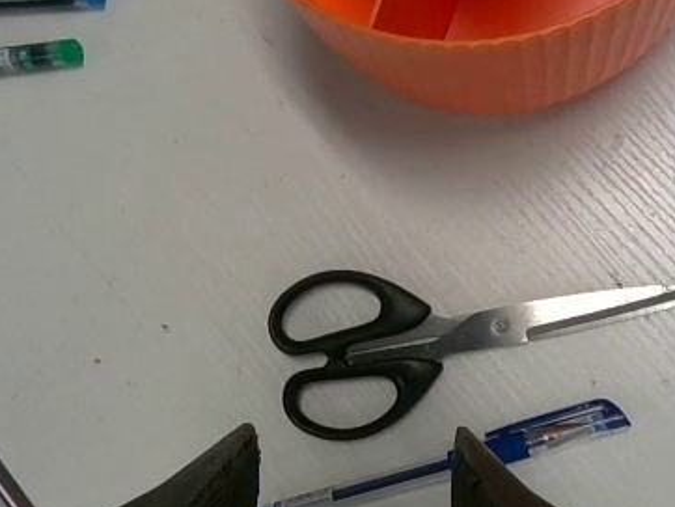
1. left/right distance from the fingertips to the blue pen @ [593, 418]
Report lengths in m.
right: 0.081
2. How far are the gripper fingertips from the scissors? Report lengths in m.
0.126
3. find the forward offset of the blue pen @ [593, 418] from the fingertips along the gripper's pointing direction
Report lengths in m.
0.069
